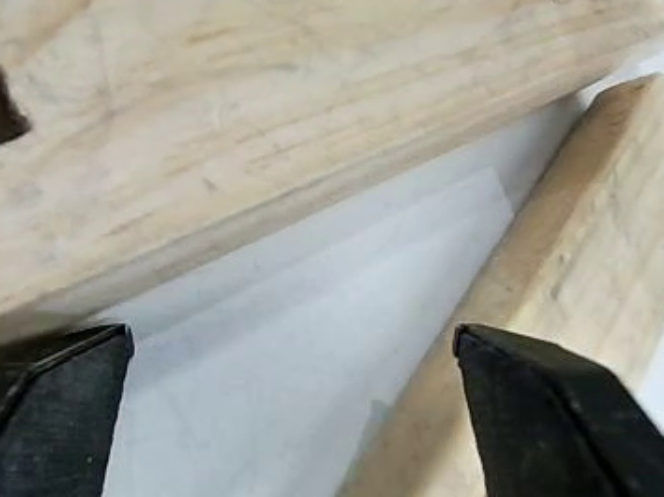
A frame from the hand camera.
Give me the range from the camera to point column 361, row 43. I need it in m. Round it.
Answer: 0.10 m
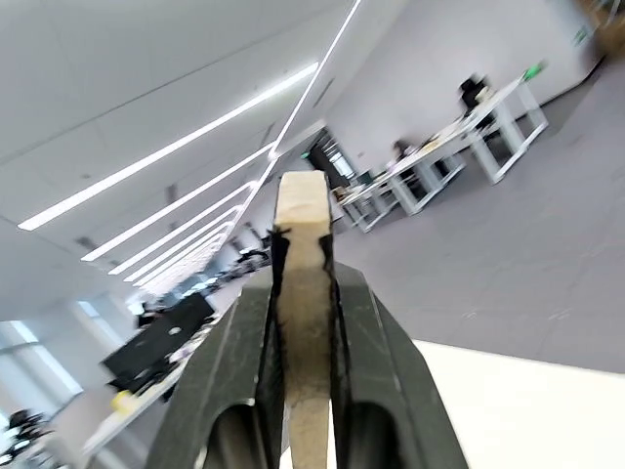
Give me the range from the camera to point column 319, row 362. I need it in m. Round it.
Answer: 0.08 m
